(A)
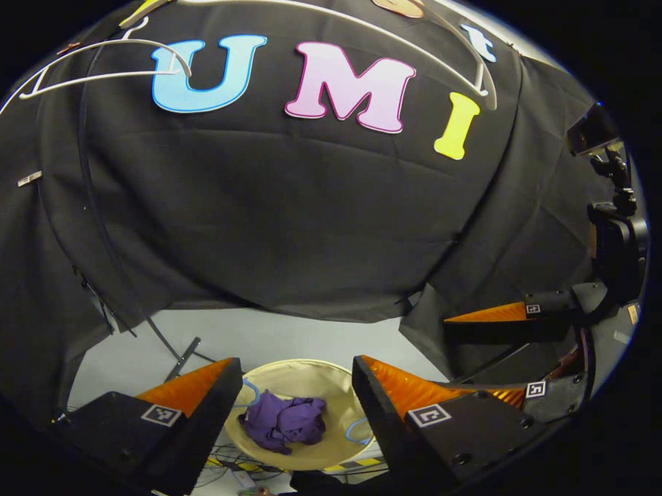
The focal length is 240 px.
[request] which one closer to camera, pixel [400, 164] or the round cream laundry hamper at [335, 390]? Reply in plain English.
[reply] The round cream laundry hamper at [335, 390] is nearer the lens.
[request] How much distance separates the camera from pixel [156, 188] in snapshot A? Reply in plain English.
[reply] The camera is 538 mm from pixel [156, 188] in snapshot A.
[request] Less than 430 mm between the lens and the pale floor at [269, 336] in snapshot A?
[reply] no
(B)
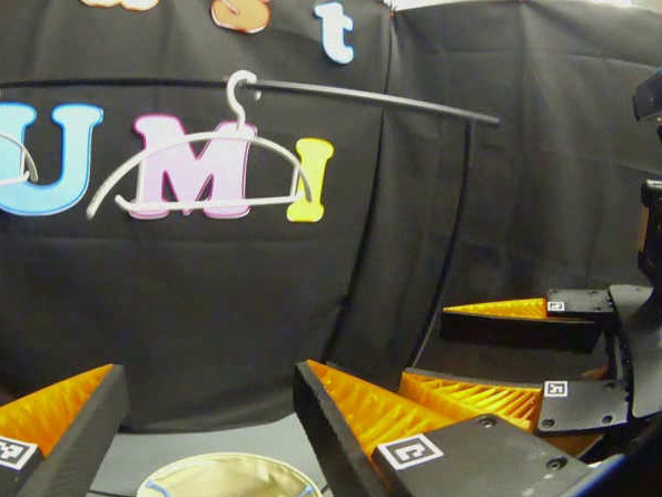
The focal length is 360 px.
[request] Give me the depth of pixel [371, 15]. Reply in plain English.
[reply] About 1058 mm.
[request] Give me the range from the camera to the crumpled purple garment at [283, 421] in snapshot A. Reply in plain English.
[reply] Looks like 541 mm.
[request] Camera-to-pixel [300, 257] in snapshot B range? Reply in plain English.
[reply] Depth: 1155 mm.
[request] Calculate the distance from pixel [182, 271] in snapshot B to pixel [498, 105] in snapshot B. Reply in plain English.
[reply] My estimate is 1149 mm.
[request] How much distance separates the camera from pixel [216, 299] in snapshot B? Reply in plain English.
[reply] That's 1028 mm.
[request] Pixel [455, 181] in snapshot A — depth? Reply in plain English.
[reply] Somewhere near 747 mm.
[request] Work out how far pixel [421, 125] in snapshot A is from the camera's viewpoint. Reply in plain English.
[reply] That's 590 mm.
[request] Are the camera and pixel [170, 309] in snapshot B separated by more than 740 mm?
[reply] yes
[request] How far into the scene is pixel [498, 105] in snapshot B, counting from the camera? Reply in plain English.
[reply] It's roughly 1000 mm from the lens.
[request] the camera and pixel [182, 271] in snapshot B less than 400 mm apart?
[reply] no
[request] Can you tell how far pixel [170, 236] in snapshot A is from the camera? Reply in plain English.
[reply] Looks like 663 mm.
